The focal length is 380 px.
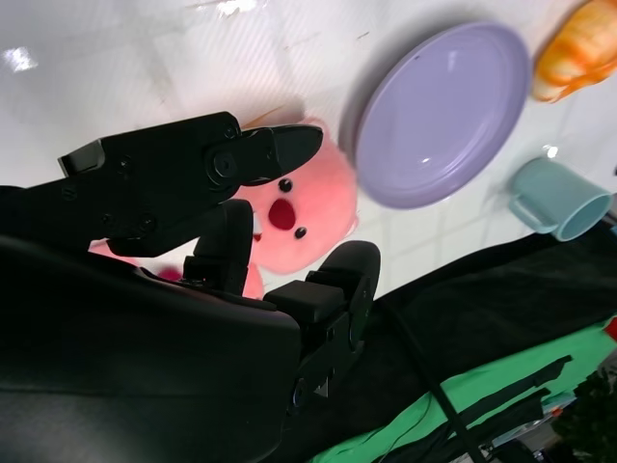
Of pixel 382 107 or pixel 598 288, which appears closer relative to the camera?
pixel 382 107

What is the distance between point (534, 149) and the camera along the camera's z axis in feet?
1.62

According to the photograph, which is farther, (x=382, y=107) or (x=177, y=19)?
(x=382, y=107)

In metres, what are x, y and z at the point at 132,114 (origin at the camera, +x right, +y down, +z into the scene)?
(-0.127, -0.085, 0.269)

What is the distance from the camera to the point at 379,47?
31.4cm

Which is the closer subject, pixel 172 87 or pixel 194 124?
pixel 194 124

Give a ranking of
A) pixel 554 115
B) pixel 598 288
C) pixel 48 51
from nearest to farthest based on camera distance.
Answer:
pixel 48 51 < pixel 554 115 < pixel 598 288

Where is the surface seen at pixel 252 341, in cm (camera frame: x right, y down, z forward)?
(-1.2, 2.1, 7.4)

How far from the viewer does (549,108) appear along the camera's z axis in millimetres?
451

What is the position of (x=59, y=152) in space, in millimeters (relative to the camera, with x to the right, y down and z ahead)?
(-178, -57, 265)

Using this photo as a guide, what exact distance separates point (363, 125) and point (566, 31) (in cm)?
22.3

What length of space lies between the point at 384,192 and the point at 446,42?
15.4 centimetres

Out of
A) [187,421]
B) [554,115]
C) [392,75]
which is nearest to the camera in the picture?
[187,421]

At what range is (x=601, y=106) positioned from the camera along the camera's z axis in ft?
1.61

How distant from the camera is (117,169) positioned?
72 millimetres

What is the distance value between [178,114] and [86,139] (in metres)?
0.07

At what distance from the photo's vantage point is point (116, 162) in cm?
7.2

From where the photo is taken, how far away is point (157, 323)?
62 mm

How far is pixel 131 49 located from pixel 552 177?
486mm

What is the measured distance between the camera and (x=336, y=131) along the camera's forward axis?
351 millimetres

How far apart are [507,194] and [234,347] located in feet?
1.83

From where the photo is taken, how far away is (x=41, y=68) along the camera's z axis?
0.23 metres

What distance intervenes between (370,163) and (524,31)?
193mm
